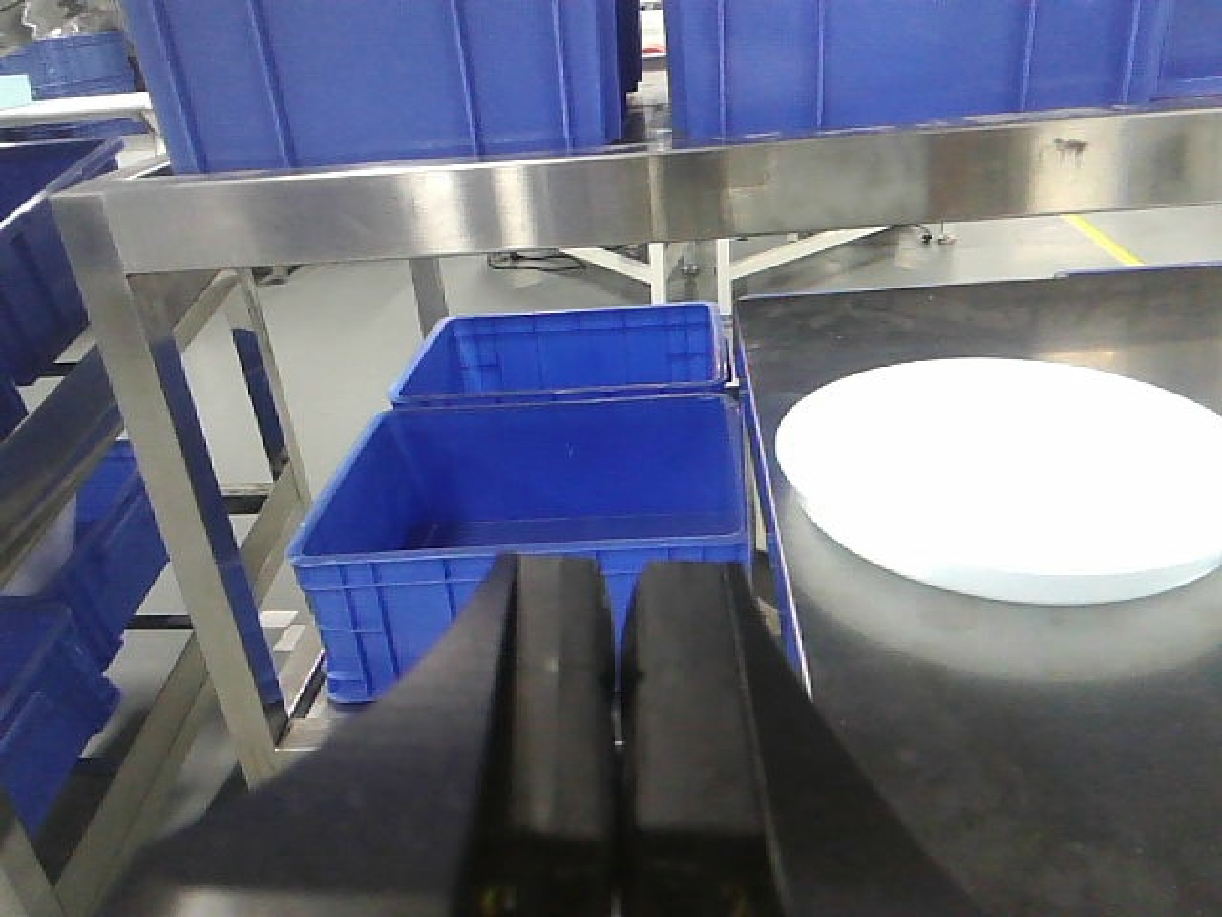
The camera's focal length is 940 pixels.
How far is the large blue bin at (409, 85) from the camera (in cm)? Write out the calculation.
Physical size ≈ 31.5 cm
Edges: (149, 85), (619, 85)
Size in pixels = 619 - 149 = 470 px
Depth = focal length × physical size / size in pixels = 940 × 31.5 / 470 = 63.0 cm
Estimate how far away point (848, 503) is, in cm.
40.3
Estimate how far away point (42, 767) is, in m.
1.11
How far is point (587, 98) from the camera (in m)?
0.63
